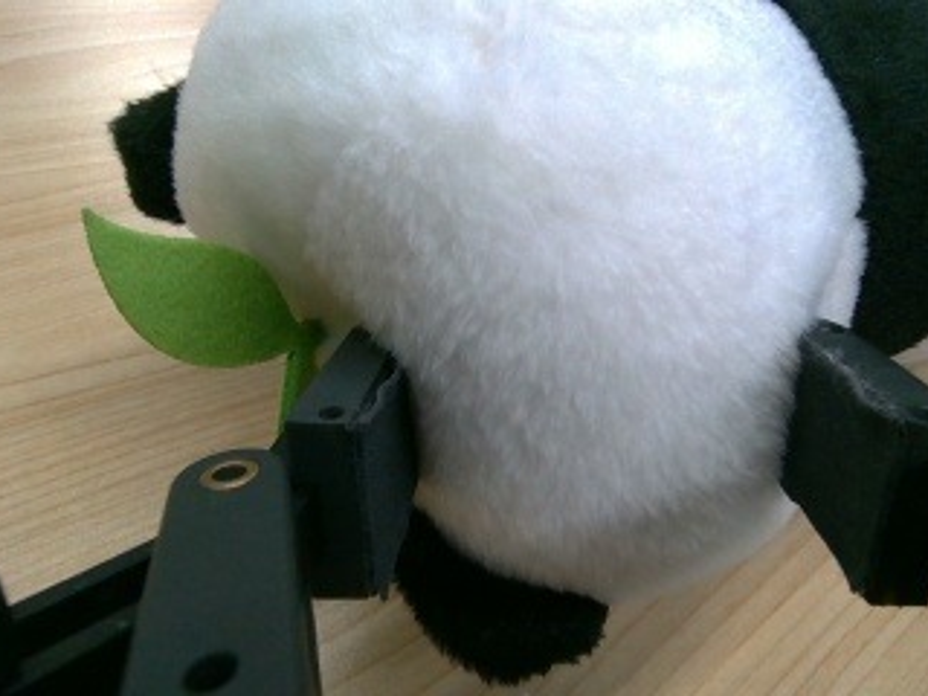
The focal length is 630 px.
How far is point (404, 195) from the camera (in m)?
0.094
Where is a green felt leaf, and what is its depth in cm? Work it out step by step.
Location: (189, 297)
Opposite edges: (162, 352), (229, 251)
Span in pixels = √((229 − 162)² + (352 − 251)²) = 121 px
Real span ≈ 2.0 cm
Distance from the camera = focal length × real span ÷ span in pixels = 630 × 2.0 ÷ 121 = 10.4 cm
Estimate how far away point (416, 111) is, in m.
0.094
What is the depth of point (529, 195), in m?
0.091
